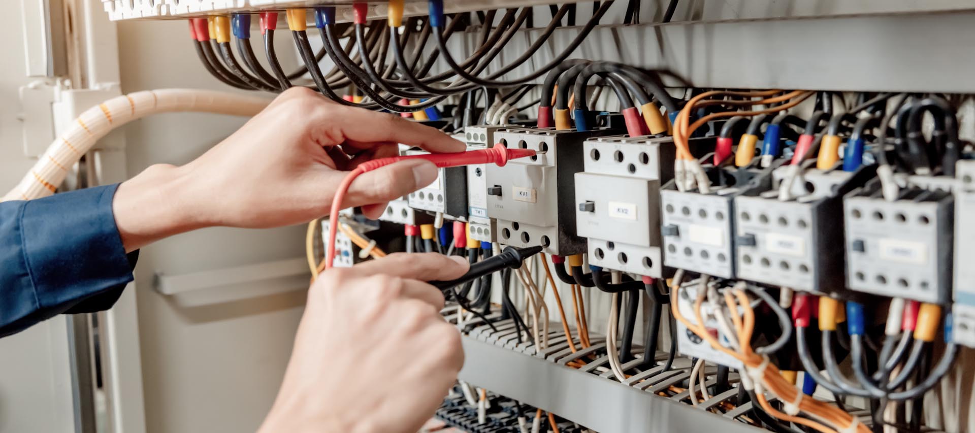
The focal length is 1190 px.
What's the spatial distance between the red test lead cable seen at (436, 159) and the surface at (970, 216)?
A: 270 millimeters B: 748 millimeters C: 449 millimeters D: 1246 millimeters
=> A
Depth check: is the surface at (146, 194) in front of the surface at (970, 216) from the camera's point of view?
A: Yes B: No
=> B
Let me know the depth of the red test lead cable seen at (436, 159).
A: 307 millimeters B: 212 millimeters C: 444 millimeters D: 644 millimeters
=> D
